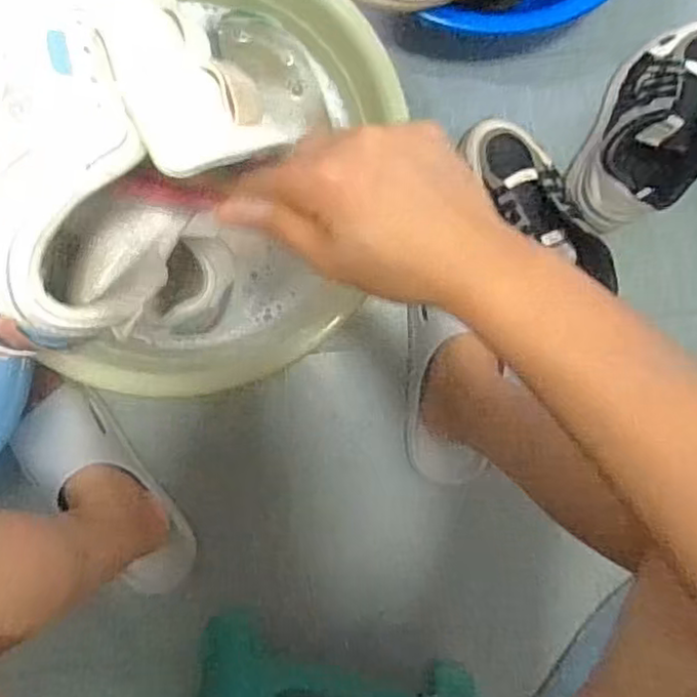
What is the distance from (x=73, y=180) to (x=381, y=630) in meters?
0.637

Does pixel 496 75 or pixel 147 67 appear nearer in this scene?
pixel 147 67

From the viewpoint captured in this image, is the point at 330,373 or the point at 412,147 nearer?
the point at 412,147

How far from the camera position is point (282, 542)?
740mm

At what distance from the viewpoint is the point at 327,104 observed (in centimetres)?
63.1

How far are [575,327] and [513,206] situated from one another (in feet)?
1.357

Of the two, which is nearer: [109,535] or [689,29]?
[109,535]

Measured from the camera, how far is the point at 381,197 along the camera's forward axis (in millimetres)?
291

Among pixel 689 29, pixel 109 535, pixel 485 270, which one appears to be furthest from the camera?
pixel 689 29

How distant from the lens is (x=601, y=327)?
283 mm

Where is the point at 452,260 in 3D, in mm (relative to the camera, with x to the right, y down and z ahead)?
(43, -39, 293)

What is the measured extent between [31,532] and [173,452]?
0.866ft

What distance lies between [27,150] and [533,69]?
64.8cm

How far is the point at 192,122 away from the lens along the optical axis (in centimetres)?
24.0

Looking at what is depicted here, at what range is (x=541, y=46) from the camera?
29.36 inches

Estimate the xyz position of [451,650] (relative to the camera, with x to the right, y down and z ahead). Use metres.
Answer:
(0.096, 0.295, 0.743)

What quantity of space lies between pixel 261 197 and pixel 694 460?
0.194 meters

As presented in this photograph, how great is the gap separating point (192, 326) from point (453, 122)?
0.365 meters

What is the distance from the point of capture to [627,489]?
0.284 metres

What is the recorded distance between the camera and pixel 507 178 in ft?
2.239

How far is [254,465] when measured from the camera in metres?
0.733

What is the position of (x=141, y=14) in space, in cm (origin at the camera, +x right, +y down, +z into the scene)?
(-8.1, -13.1, 24.2)

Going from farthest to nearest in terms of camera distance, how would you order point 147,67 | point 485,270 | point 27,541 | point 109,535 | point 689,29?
point 689,29
point 109,535
point 27,541
point 485,270
point 147,67
